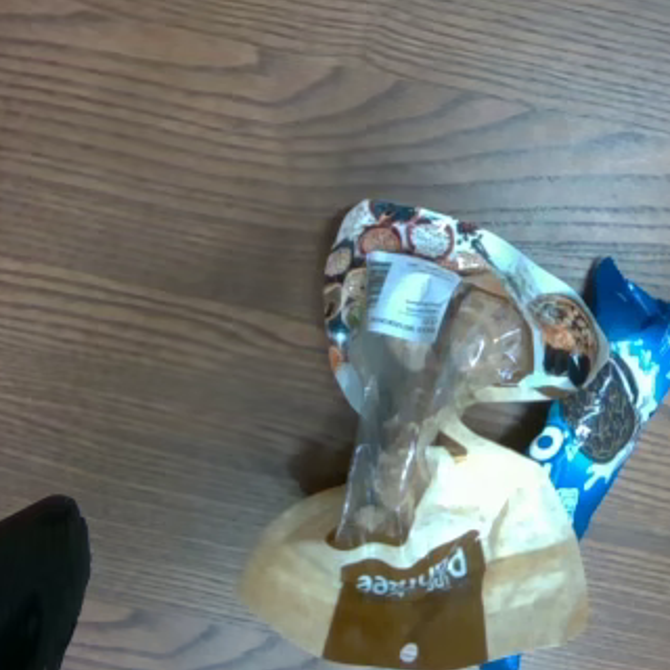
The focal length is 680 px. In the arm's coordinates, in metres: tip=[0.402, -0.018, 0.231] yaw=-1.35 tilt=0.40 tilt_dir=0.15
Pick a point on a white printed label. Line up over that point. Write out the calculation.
White printed label: at (413, 285)
Spot straight below the gripper: (419, 352)
Offset right in the image ~ -0.003 m
Offset up in the image ~ 0.027 m
Image right, in the arm's axes = (cos(yaw), sin(yaw)) = (cos(-1.35), sin(-1.35)) = (0.219, -0.976)
Image up, in the arm's axes = (-sin(yaw), cos(yaw)) = (0.976, 0.219)
Move = offset right * image right + offset up * image up = -0.003 * (0.219, -0.976) + 0.027 * (0.976, 0.219) = (0.026, 0.009) m
New position = tip + move = (0.402, -0.018) + (0.026, 0.009) = (0.428, -0.009) m
Distance to move = sqrt(0.026**2 + 0.009**2) = 0.028 m
Already lined up (within 0.02 m)? 0.028 >= 0.02, so no
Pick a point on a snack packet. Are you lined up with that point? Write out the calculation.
Snack packet: at (413, 574)
Spot straight below the gripper: (419, 352)
Offset right in the image ~ -0.002 m
Offset up in the image ~ -0.096 m
Image right, in the arm's axes = (cos(yaw), sin(yaw)) = (cos(-1.35), sin(-1.35)) = (0.219, -0.976)
Image up, in the arm's axes = (-sin(yaw), cos(yaw)) = (0.976, 0.219)
Move = offset right * image right + offset up * image up = -0.002 * (0.219, -0.976) + (-0.096) * (0.976, 0.219) = (-0.094, -0.019) m
New position = tip + move = (0.402, -0.018) + (-0.094, -0.019) = (0.308, -0.037) m
Distance to move = sqrt((-0.094)**2 + (-0.019)**2) = 0.096 m
Lined up (within 0.02 m)? 0.096 >= 0.02, so no
